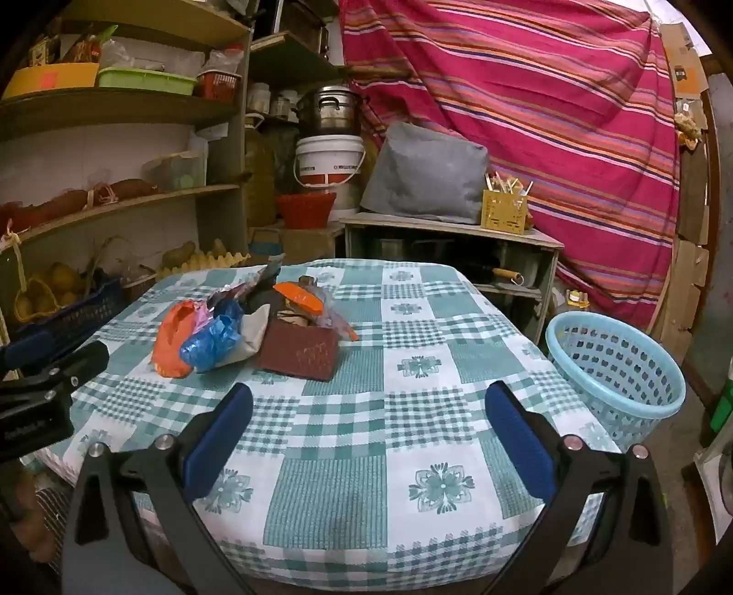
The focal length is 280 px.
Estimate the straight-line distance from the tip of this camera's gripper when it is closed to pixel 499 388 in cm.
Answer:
6.0

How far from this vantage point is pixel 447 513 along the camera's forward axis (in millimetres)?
143

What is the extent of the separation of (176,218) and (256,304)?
2.742 feet

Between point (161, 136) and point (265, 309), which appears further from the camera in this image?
point (161, 136)

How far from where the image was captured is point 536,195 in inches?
39.49

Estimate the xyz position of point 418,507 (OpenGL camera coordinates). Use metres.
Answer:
(0.034, -0.139, -0.149)

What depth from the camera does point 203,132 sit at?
793 mm

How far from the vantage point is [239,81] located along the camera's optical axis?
68.1cm

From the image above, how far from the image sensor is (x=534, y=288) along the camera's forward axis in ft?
2.890

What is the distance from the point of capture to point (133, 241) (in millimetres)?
681

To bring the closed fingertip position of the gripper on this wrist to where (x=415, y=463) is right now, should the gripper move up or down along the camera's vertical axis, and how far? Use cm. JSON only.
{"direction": "down", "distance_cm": 8.6}

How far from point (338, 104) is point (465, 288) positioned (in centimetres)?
93.1

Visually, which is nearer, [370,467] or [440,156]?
[370,467]

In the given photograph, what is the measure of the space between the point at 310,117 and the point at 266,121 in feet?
0.727

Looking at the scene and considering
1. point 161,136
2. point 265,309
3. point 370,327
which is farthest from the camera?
point 161,136

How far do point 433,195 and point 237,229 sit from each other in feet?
2.330

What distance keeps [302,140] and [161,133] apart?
1.939 feet

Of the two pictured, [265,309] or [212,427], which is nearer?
[212,427]

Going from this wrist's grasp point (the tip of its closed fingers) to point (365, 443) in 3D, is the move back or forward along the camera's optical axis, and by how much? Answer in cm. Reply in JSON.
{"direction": "forward", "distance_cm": 7.6}

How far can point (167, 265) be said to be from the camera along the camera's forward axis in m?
0.792

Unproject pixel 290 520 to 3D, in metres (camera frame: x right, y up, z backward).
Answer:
(-0.051, -0.145, -0.139)

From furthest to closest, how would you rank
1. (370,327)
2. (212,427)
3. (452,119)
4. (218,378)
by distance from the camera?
(452,119), (370,327), (218,378), (212,427)

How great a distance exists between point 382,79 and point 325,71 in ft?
0.908

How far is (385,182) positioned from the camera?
105.4 cm

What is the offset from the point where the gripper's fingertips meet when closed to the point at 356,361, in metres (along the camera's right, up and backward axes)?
(-0.014, -0.032, -0.184)

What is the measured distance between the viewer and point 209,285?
527 mm

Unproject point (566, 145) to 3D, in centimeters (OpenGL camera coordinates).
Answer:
(89.7, 69.7, -88.7)
